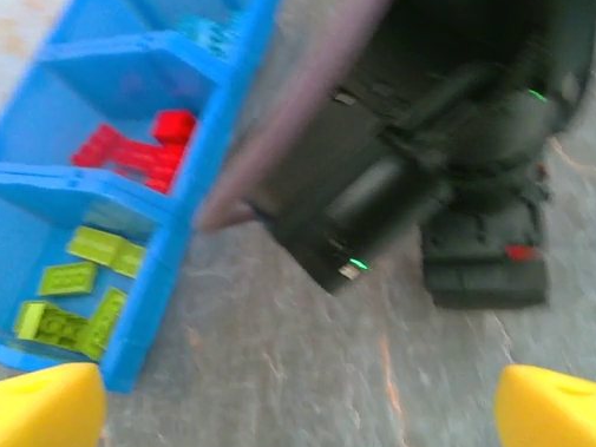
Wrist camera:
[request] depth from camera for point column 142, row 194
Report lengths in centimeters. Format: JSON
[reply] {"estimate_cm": 39.4}
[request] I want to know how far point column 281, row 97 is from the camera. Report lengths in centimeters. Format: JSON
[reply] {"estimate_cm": 50.1}
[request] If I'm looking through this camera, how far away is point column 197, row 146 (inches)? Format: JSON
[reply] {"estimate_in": 17.2}
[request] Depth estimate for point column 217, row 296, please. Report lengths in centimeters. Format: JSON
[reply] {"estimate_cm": 42.2}
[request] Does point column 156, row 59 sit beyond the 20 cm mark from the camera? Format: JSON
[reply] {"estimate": true}
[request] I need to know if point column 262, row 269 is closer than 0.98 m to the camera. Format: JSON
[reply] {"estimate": true}
